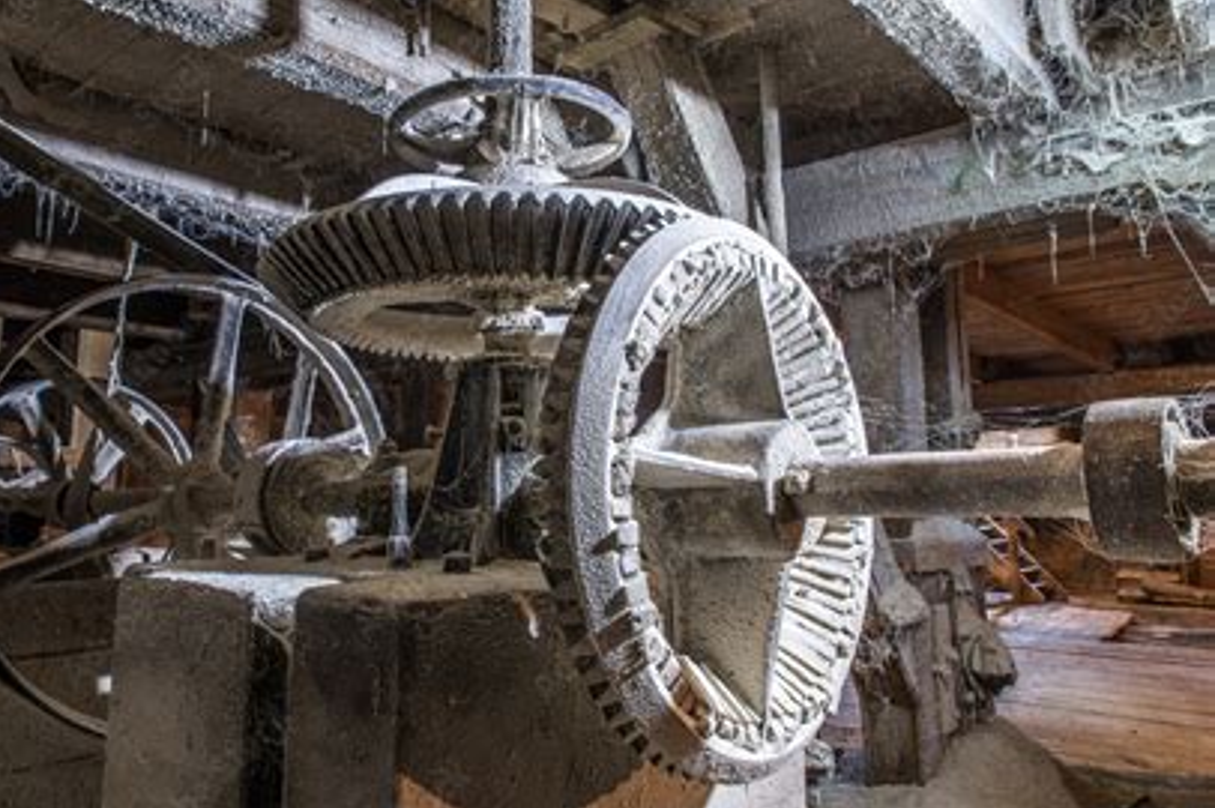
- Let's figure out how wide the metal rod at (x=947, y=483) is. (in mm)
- I'd say 97 millimetres.
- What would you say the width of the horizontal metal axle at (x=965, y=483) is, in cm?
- That'd be about 9 centimetres.
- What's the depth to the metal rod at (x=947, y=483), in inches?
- It's 70 inches away.
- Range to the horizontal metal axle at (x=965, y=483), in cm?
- The camera is 175 centimetres from the horizontal metal axle at (x=965, y=483).
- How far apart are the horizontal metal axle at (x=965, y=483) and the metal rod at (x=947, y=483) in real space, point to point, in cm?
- roughly 3 centimetres
